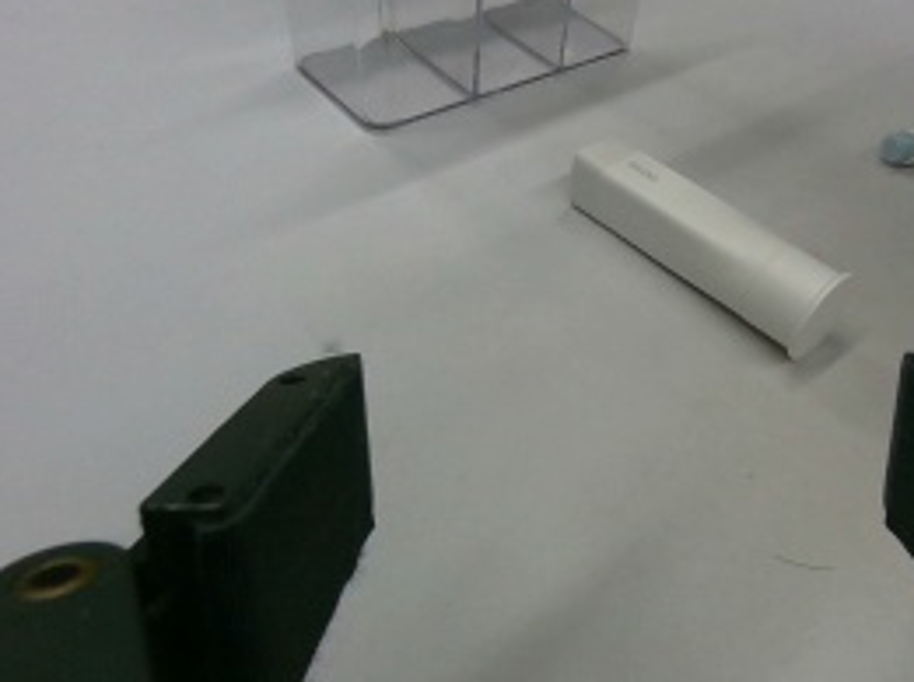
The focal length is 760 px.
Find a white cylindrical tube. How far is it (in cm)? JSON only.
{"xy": [670, 218], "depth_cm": 21.6}
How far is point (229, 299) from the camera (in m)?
0.202
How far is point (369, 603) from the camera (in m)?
0.151
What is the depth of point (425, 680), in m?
0.142
